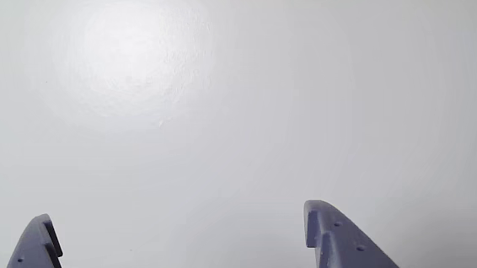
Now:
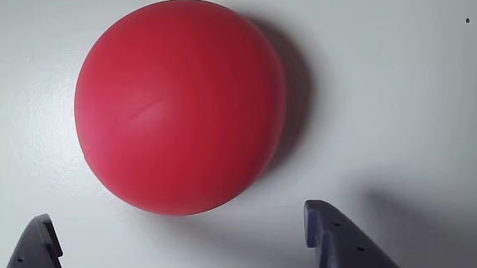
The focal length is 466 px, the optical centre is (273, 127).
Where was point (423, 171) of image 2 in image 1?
[434, 5]
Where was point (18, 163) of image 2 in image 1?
out of view
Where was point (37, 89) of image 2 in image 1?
out of view
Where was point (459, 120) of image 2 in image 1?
out of view
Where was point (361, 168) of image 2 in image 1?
out of view
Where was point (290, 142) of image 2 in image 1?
out of view
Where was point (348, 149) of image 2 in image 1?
out of view
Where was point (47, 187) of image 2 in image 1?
out of view
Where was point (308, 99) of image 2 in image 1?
out of view
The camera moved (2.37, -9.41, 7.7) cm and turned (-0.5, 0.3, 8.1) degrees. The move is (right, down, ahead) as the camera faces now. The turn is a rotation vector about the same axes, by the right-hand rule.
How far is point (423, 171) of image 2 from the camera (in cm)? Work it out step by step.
Match in image 1: (434, 5)
Lens distortion: too large to triangulate
Depth ≈ 15.2 cm
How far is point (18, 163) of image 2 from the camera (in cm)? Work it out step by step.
Match in image 1: out of view, so can't triangulate
Depth ≈ 15.4 cm
